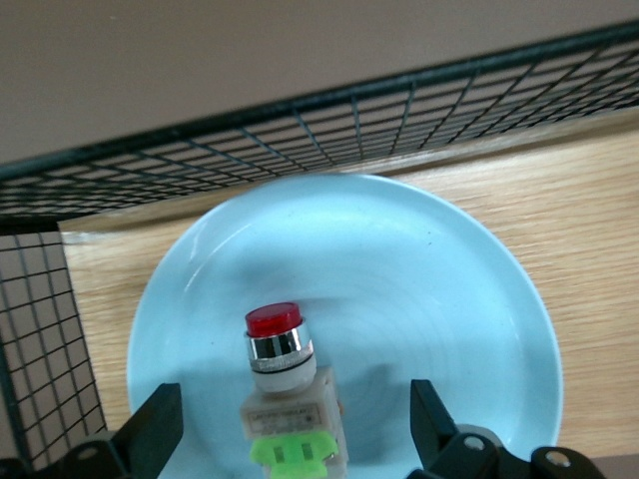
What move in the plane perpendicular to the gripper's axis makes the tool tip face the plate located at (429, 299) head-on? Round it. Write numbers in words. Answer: six centimetres right, then four centimetres up
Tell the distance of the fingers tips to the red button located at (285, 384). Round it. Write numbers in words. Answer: one centimetre
